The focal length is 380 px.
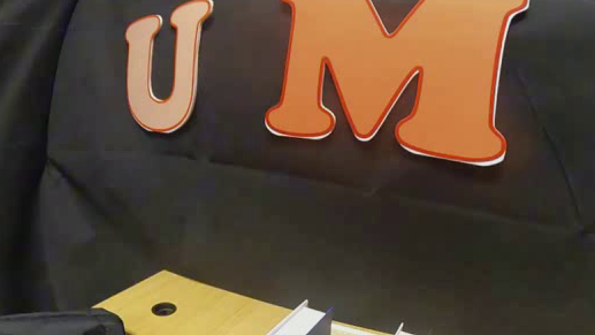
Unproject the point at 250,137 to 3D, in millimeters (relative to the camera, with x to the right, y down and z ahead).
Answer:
(-82, -60, 635)

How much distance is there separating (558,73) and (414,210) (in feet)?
1.010

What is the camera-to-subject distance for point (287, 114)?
0.586m

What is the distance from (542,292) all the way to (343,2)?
1.949 feet

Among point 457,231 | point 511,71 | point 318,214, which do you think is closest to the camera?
point 511,71

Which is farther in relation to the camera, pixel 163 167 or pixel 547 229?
pixel 163 167

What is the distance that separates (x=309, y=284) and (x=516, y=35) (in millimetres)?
586

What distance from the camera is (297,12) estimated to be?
0.542 meters

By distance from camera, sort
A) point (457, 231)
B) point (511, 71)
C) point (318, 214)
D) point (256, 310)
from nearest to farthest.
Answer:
point (511, 71)
point (457, 231)
point (318, 214)
point (256, 310)

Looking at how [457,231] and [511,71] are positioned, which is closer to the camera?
[511,71]

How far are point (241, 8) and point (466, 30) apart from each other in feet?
1.227

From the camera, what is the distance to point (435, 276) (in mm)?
533

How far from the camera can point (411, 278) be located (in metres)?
0.554

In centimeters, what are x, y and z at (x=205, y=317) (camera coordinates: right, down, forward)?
(-20.1, 32.7, 67.9)

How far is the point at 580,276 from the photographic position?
16.14 inches

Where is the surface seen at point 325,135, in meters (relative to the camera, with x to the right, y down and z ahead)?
(0.040, -0.056, 0.563)

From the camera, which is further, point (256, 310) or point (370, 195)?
point (256, 310)

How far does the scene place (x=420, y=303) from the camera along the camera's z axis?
557mm

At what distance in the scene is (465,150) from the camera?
463 millimetres

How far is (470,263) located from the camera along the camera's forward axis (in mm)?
500

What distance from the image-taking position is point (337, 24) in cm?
51.4

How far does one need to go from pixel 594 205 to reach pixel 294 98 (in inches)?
18.79

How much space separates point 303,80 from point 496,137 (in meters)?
0.297
